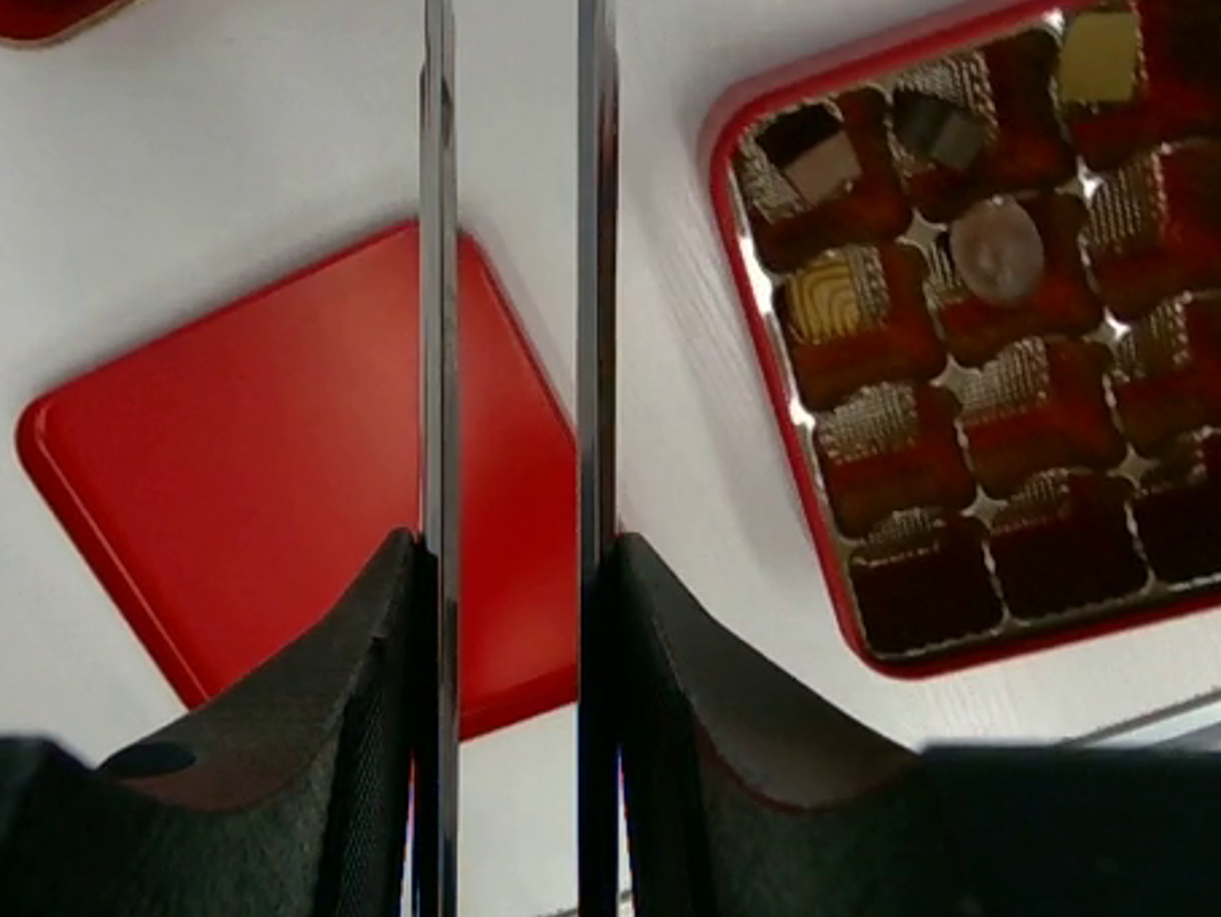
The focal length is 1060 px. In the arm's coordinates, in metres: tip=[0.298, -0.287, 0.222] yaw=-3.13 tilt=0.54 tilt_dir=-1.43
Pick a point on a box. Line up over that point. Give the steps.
Box: pixel (773, 359)
Spot straight below the gripper: (573, 276)
Gap right in the picture ≈ 0.057 m
Gap up in the picture ≈ -0.011 m
Picture right, in the arm's axes = (cos(yaw), sin(yaw)) = (cos(-3.13), sin(-3.13)) = (-1.000, -0.012)
Picture up, in the arm's axes = (-sin(yaw), cos(yaw)) = (0.012, -1.000)
Move = gap right × picture right + gap up × picture up = 0.057 × (-1.000, -0.012) + (-0.011) × (0.012, -1.000) = (-0.057, 0.010) m
Goal = tip + move = (0.298, -0.287) + (-0.057, 0.010) = (0.241, -0.277) m
Length of the move = √((-0.057)² + 0.010²) = 0.058 m
Lined up before moving (within 0.02 m)? 0.058 ≥ 0.02, so no
